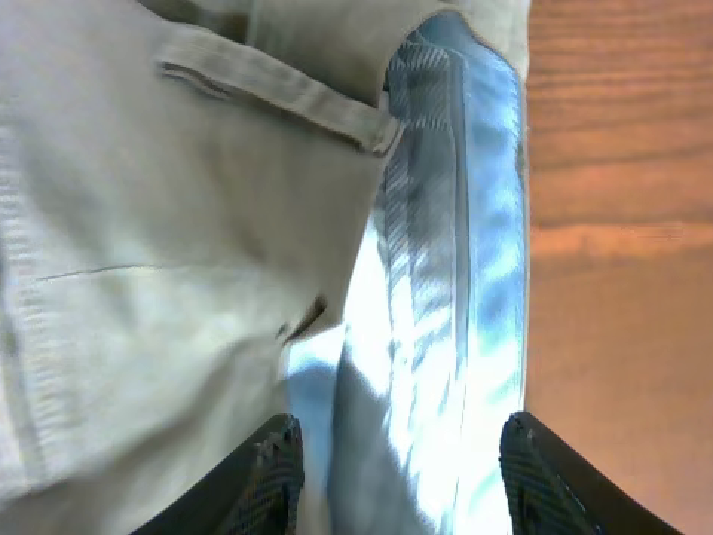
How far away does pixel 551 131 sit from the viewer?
0.678 feet

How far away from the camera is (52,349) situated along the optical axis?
0.187m

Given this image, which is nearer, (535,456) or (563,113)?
(535,456)

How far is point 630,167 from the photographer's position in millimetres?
213

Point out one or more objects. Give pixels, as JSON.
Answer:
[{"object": "pale blue inner waistband", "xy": [443, 223]}]

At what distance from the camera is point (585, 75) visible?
0.677ft

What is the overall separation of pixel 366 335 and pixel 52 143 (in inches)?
5.27

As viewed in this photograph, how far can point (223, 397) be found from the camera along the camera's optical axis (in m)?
0.195

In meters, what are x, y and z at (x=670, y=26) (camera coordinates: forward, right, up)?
(0.209, 0.146, 0.112)

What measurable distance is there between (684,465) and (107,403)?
27.0 cm

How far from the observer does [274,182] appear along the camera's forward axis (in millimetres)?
192

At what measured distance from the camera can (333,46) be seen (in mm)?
189

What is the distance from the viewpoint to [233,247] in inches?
7.50

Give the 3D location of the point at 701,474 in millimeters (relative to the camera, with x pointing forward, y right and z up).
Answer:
(233, 180, -109)

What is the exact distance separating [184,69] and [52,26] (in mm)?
46

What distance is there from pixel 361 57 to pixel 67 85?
0.349 ft

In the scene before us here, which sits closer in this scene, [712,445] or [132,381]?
[132,381]

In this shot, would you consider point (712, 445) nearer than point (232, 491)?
No
